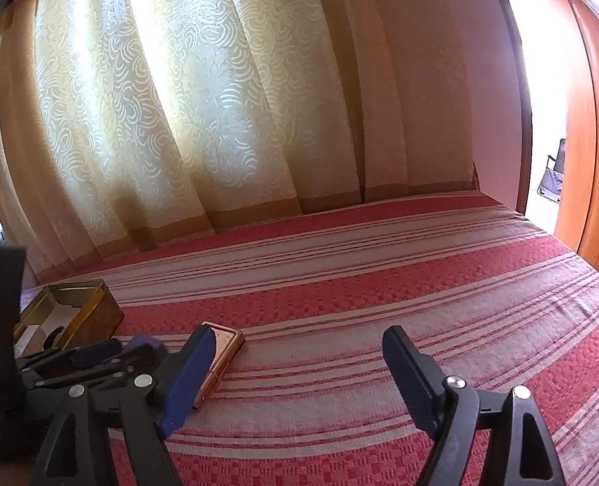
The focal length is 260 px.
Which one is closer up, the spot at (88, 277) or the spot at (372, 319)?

The spot at (372, 319)

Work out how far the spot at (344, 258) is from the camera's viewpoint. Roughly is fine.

About 29 cm

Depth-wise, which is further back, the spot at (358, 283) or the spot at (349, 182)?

The spot at (349, 182)

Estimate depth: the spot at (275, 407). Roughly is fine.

About 15 cm

